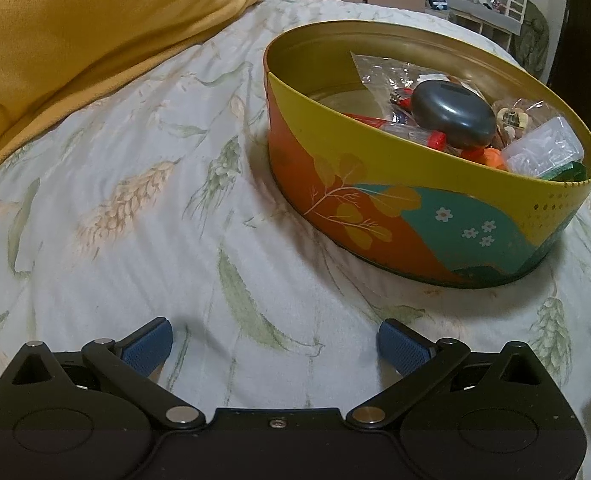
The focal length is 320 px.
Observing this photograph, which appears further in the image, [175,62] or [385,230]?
[175,62]

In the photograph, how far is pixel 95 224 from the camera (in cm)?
18.4

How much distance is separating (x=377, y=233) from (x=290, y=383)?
9.1 centimetres

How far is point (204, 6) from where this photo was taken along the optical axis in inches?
16.76

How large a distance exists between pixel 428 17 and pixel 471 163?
938 millimetres

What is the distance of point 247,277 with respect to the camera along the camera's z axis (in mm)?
173

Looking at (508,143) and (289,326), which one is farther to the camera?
(508,143)

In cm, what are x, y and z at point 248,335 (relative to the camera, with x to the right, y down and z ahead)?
(-2.3, 4.7, 15.1)

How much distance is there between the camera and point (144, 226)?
0.187 metres

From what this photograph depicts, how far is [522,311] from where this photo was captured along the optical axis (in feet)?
0.521

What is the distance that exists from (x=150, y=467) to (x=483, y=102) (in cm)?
25.4

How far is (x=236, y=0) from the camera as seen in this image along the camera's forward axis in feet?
1.664

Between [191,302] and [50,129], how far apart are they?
30.6 cm

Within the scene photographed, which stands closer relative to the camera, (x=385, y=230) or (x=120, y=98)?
(x=385, y=230)

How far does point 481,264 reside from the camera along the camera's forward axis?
0.159m

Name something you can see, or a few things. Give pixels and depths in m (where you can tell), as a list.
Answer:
- clear plastic box (543,147)
- bedspread (109,216): 0.190 m

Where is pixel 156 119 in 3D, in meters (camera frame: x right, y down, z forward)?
(-0.133, -0.117, 0.271)

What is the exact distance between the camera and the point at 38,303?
14.0cm
